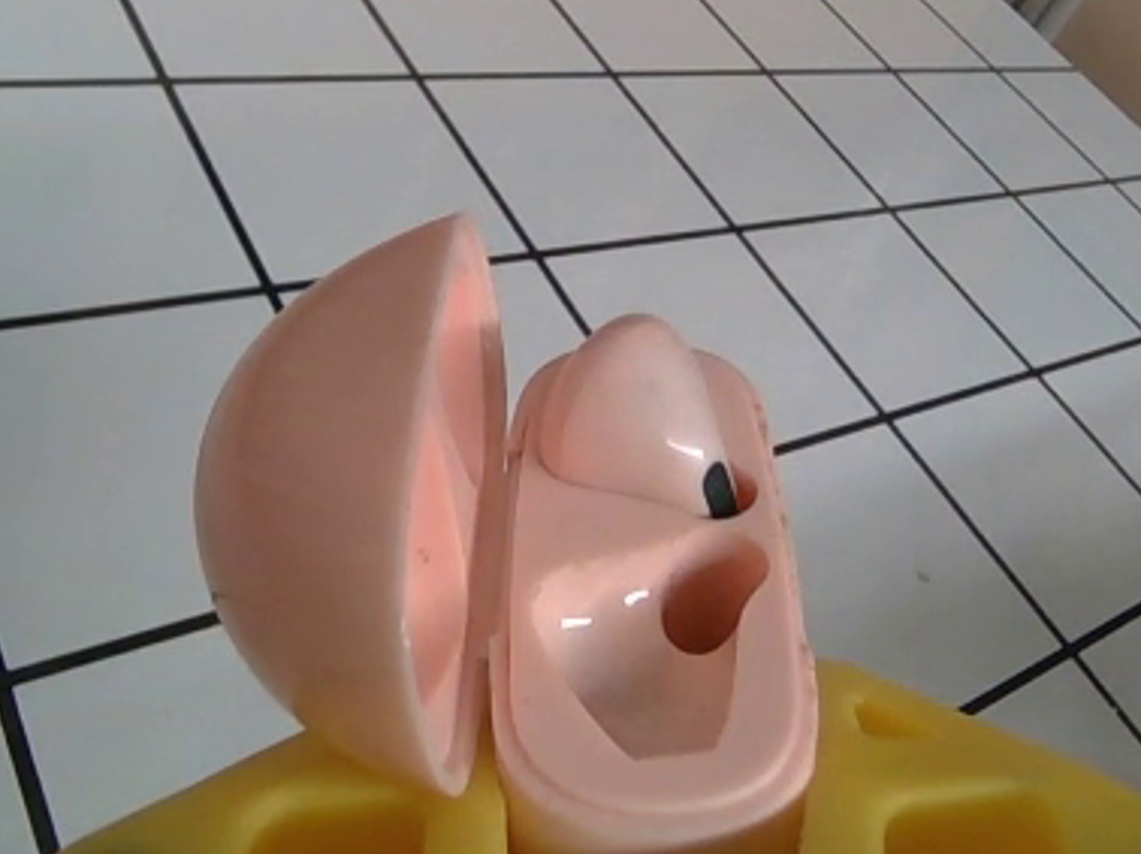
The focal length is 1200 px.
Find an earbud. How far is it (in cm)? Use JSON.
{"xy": [626, 427], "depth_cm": 8.6}
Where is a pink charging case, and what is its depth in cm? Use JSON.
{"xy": [418, 586], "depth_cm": 6.5}
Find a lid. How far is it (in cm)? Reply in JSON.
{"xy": [357, 430], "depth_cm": 7.0}
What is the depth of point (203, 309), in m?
0.35
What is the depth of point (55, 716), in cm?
25.3
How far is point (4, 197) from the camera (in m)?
0.35
